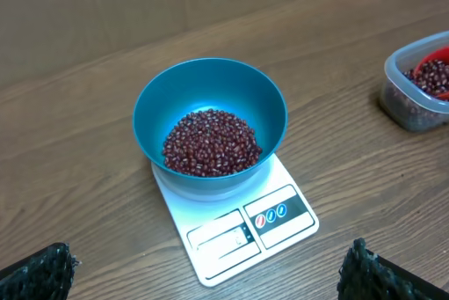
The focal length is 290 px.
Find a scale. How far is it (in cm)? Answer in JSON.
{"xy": [241, 223], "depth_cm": 32.8}
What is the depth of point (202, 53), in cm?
51.7
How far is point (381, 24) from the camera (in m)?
0.544
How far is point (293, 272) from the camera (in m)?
0.317
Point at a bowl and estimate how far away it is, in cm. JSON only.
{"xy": [217, 84], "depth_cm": 37.2}
